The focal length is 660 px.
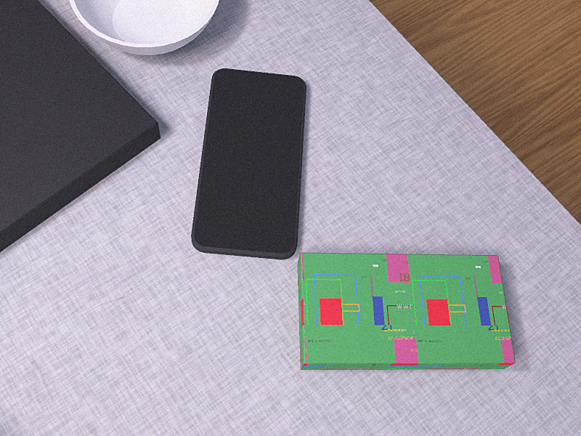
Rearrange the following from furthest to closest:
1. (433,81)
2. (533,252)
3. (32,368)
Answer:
(433,81) > (533,252) > (32,368)

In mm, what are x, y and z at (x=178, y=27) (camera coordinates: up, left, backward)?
(144, 85, -499)

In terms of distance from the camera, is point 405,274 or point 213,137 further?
point 213,137

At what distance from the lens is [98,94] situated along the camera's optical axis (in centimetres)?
44.7

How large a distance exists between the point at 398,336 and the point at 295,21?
26.2cm

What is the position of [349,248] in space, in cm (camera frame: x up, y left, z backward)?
(-2.0, -4.0, -44.2)

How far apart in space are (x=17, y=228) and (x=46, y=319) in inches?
2.36

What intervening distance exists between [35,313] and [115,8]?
239 mm

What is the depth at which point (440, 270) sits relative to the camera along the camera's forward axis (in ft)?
1.376

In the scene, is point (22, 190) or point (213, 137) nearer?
point (22, 190)

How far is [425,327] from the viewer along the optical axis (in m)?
0.403

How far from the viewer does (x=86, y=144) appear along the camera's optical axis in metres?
0.431

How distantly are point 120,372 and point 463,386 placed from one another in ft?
0.692

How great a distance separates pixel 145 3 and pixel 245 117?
0.419 feet

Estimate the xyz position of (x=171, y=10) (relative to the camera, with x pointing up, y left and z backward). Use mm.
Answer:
(159, 91, -505)

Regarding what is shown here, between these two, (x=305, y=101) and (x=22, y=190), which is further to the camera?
(x=305, y=101)

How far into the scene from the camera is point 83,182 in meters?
0.428

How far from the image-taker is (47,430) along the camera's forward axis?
1.238 ft

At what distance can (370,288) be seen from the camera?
41.0 centimetres

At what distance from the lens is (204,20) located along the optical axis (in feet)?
1.517

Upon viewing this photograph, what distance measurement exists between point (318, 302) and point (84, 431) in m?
0.155

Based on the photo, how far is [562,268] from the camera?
45.1 centimetres

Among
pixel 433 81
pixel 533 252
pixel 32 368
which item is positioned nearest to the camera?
pixel 32 368
